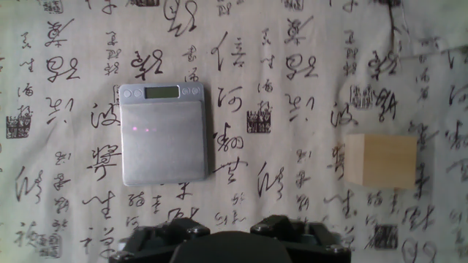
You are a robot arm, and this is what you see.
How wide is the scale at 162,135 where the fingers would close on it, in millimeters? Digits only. 102
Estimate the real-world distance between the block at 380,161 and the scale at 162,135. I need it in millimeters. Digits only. 255
